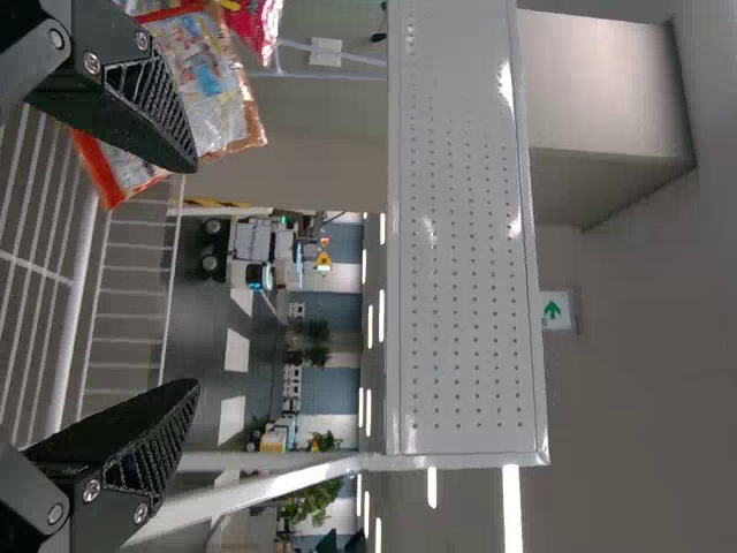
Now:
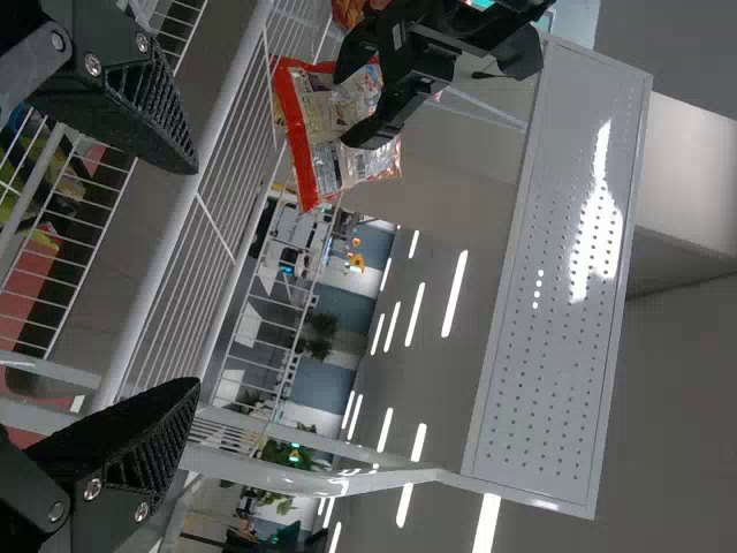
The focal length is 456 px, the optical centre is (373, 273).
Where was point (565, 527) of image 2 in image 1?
[584, 466]
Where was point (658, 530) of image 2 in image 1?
[668, 446]
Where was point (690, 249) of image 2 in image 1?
[631, 163]
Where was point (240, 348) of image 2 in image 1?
[235, 376]
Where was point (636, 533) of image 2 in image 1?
[649, 455]
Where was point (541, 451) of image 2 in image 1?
[475, 405]
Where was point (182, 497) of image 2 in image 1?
[211, 537]
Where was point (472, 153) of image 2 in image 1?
hidden
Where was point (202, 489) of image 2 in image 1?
[231, 524]
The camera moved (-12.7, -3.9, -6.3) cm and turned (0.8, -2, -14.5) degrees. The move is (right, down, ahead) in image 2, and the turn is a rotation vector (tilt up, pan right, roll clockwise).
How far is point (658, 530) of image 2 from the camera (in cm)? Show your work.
In image 1: (668, 446)
Lens distortion: small
Corrected for the turn = (668, 446) rotated by (-0.8, 2, 14.5) degrees = (637, 530)
Parallax in x = 637 - 658 = -21 px
Pixels from centre = 637 - 373 = 264 px
Depth = (focal length * move right - pixels from centre * move ahead) / parallax = (456 * (-12.7) - 264 * (-6.3)) / (-21) = (-5791.2 - (-1663.2)) / (-21) = -4128 / (-21) = 196.6 cm
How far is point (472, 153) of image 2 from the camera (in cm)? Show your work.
In image 1: hidden, so can't triangulate
Depth: about 180.4 cm
